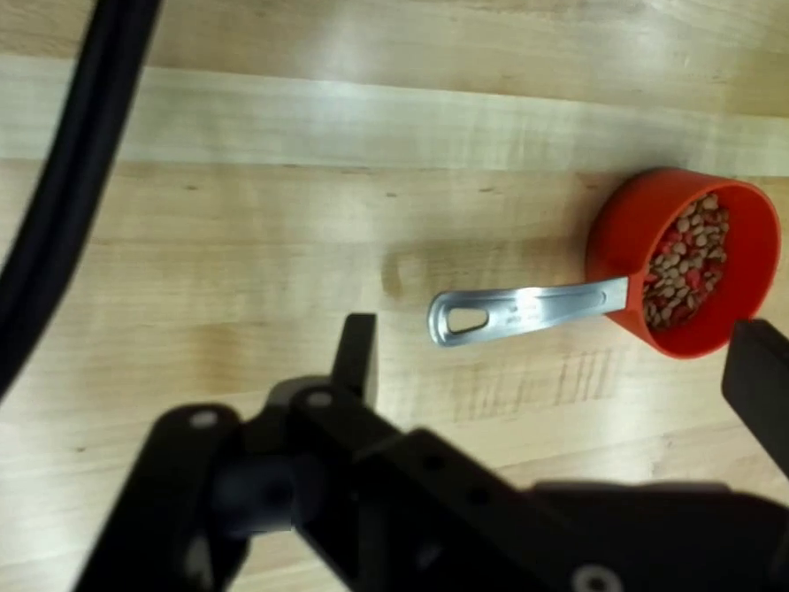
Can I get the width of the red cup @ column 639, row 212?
7.8 centimetres

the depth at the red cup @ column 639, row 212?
24.0 centimetres

